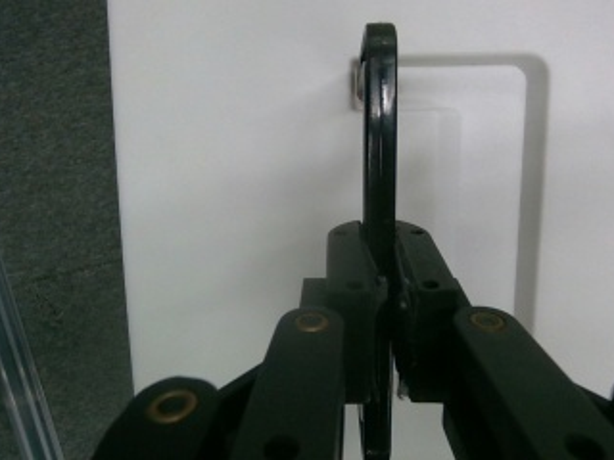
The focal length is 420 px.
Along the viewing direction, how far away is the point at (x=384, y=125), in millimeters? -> 90
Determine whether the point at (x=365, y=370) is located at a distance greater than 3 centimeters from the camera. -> Yes
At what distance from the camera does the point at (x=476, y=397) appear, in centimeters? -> 6.2
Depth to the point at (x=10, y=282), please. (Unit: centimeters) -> 97.3
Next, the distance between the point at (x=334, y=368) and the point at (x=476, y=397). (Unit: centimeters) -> 2.3
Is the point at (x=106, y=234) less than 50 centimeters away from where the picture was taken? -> No
